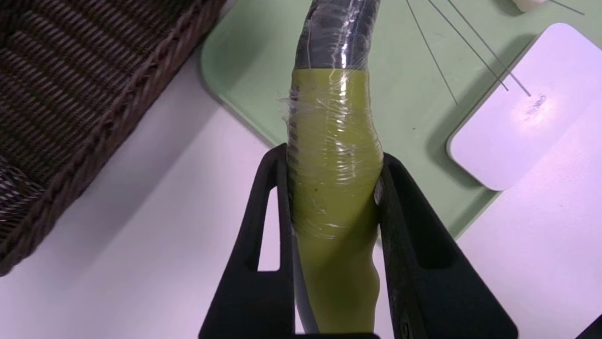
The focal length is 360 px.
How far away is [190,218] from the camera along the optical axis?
330 mm

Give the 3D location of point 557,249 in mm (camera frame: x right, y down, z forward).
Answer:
(219, 68, 303)

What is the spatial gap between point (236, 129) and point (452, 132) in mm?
186

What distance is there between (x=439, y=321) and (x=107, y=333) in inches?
14.69

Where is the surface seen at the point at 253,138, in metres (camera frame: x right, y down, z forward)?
(-0.041, -0.028, 0.320)

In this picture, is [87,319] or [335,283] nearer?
[335,283]

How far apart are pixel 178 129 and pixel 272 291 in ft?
0.92

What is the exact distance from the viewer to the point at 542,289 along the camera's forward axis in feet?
1.00

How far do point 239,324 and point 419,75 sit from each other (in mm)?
281

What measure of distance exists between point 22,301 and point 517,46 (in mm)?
508

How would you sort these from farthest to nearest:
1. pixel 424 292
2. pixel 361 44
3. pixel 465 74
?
pixel 465 74, pixel 361 44, pixel 424 292

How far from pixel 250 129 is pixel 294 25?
0.315 ft

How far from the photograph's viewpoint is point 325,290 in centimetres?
11.6

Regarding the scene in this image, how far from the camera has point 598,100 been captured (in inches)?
11.48

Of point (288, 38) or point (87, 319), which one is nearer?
point (288, 38)

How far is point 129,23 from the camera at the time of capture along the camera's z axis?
12.19 inches

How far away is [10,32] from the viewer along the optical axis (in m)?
0.31

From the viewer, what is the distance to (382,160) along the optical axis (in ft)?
0.37

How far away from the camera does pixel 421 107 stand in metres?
0.30

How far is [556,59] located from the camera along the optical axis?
265mm

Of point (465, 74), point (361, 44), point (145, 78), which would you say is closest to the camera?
point (361, 44)

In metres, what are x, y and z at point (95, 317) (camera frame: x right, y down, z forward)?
(-0.197, 0.142, 0.344)

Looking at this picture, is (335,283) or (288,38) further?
(288,38)
